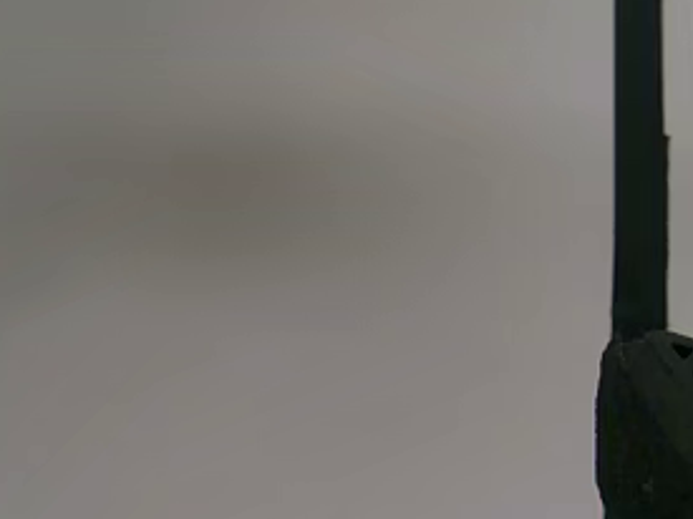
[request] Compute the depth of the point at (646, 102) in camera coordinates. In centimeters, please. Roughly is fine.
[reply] Its depth is about 37 cm.
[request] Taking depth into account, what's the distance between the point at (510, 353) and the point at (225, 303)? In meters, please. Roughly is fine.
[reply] Just about 0.10 m.
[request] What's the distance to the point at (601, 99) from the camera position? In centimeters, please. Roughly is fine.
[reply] Maybe 37 cm.
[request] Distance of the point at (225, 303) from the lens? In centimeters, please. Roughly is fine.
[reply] Approximately 34 cm.
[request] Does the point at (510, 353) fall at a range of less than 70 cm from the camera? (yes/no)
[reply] yes
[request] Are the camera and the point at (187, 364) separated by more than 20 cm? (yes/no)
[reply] yes
